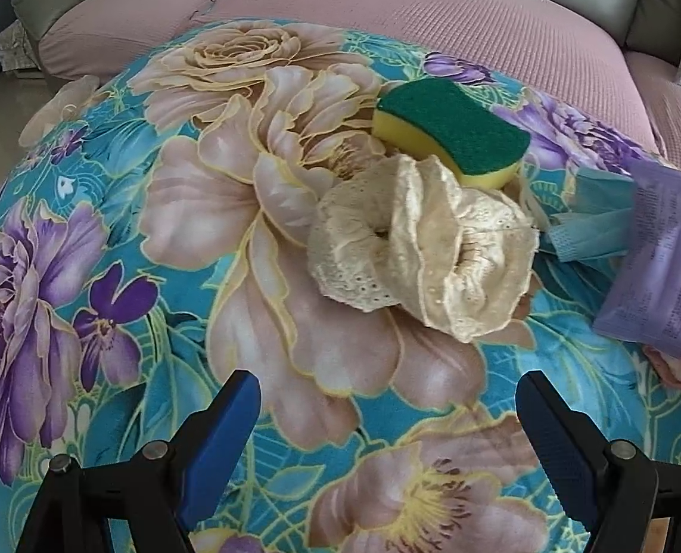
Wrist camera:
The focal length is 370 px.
(1) Report the depth difference of the blue mask at (590, 219) with respect to the purple packet at (662, 248).
Solution: 4.1 centimetres.
(2) Report the depth difference of the point at (550, 167) with respect to the point at (376, 217).
Solution: 5.1 centimetres.
(3) Report the depth difference of the point at (607, 230) with respect to the point at (339, 509).
Solution: 2.6 centimetres.
